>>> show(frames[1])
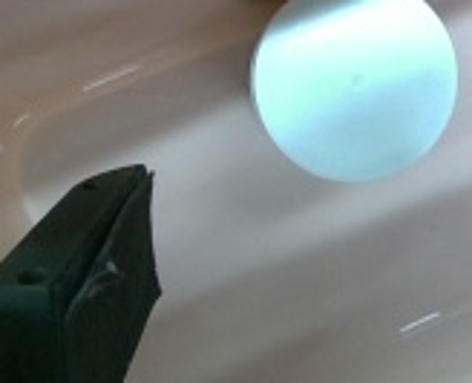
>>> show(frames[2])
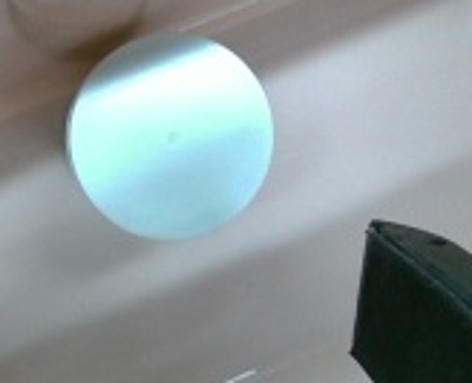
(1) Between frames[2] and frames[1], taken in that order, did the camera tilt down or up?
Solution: Down.
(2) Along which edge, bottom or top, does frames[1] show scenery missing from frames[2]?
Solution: Bottom.
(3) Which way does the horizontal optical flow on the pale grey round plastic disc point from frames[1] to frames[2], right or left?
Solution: Left.
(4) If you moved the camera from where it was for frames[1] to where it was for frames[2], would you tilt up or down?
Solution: Up.
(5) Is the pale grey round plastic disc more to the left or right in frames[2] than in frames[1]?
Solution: Left.
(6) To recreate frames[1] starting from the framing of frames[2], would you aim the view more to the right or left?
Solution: Left.
